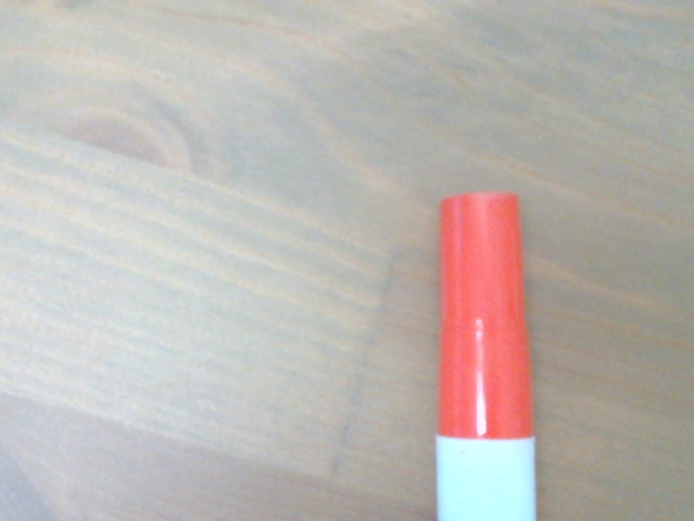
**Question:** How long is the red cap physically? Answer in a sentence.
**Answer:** Tip to tip, the red cap measures about 4 cm.

